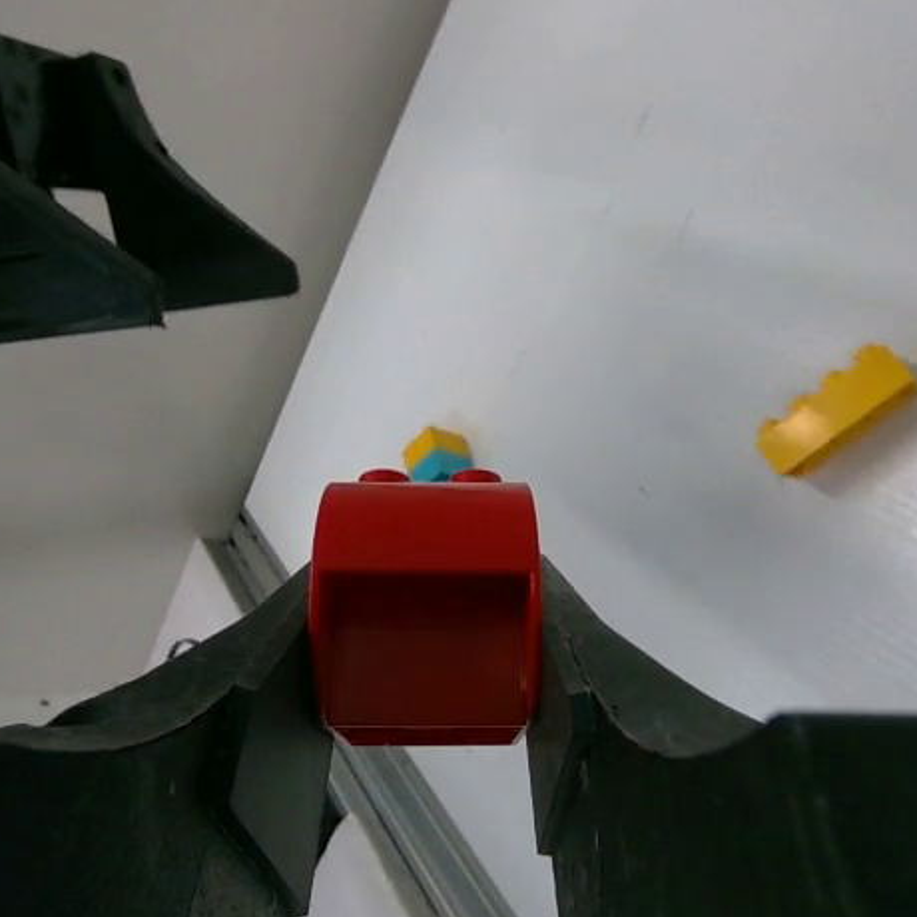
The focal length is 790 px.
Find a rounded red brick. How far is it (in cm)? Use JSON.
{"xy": [421, 611], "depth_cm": 10.6}
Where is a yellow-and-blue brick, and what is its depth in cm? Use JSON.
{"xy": [439, 453], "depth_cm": 52.0}
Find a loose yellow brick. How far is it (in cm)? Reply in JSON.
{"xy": [836, 411], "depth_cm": 32.7}
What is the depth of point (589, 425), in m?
0.46
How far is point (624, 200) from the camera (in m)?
0.47
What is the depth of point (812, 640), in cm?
33.8
